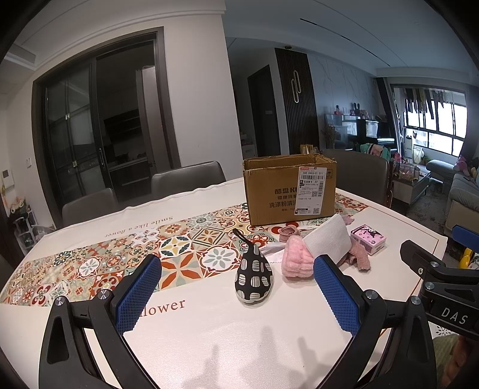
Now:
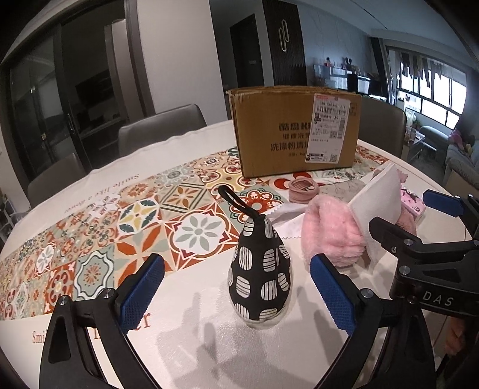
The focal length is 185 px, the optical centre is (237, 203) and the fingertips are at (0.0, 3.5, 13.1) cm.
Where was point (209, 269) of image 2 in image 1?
[224, 278]
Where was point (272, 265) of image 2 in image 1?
[257, 268]
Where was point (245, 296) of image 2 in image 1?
[242, 284]
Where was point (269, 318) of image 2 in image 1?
[256, 299]
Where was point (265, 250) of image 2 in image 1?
[253, 259]
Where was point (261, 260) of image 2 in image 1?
[251, 264]
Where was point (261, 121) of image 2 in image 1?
[262, 188]
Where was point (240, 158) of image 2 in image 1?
[249, 211]
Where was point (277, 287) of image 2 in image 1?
[260, 281]
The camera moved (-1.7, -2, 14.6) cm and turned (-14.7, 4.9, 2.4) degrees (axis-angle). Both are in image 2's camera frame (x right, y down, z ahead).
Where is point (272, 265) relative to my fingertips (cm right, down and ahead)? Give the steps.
In image 1: (257, 268)
Lens distortion: too large to triangulate
Estimated depth: about 13.1 cm
Right of the camera: about 2.7 cm
Down from the camera: about 4.6 cm
From the fingertips = (right, down, depth) - fingertips = (2.7, 4.6, 13.1) - (0.0, 3.5, 13.1) = (2.7, 1.1, 0.0) cm
If I closed now, would that point be between the fingertips? maybe
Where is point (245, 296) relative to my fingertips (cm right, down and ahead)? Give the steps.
In image 1: (242, 284)
Lens distortion: small
With the camera's turn undone = (242, 284) rotated by (14.7, -4.9, -2.4) degrees = (228, 232)
Parallax in y = 232 - 296 = -64 px
Pixels from centre = 232 - 203 = 29 px
Depth = (focal length * move down - pixels from centre * move ahead) / parallax = (185 * (-2) - 29 * 14.6) / (-64) = (-370 - 423.4) / (-64) = -793.4 / (-64) = 12.4 cm
Right of the camera: about 0.6 cm
Down from the camera: about 6.9 cm
From the fingertips = (right, down, depth) - fingertips = (0.6, 6.9, 12.4) - (0.0, 3.5, 13.1) = (0.6, 3.4, -0.7) cm
If I closed now, would that point be between the fingertips? no
